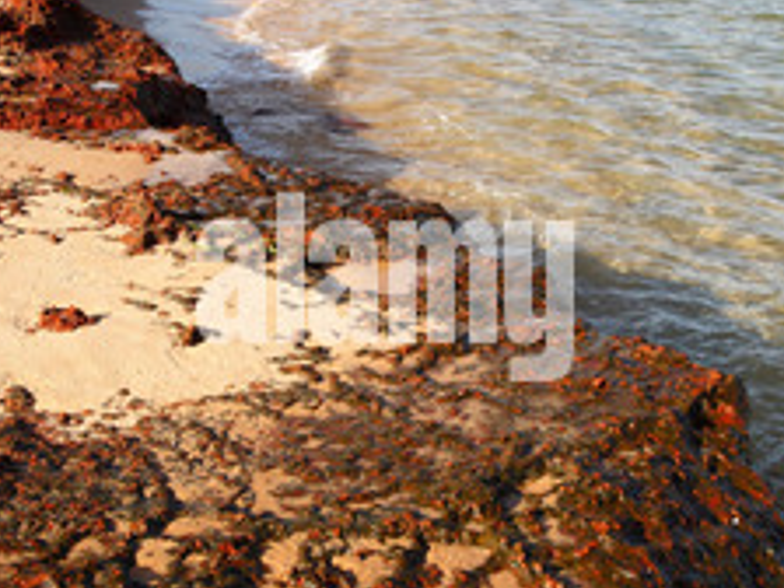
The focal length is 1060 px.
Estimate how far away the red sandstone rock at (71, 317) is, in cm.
373.6
